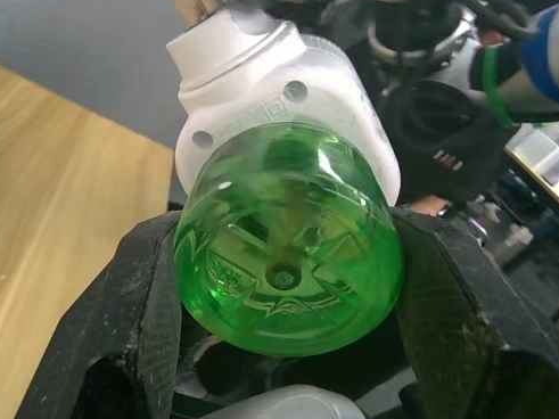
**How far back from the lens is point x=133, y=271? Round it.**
approx. 0.07 metres

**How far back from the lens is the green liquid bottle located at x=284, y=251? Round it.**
approx. 0.08 metres

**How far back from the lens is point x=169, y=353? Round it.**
approx. 0.07 metres

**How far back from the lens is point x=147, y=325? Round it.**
approx. 0.06 metres

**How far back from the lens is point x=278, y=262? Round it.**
approx. 0.09 metres

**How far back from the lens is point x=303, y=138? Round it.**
approx. 0.10 metres

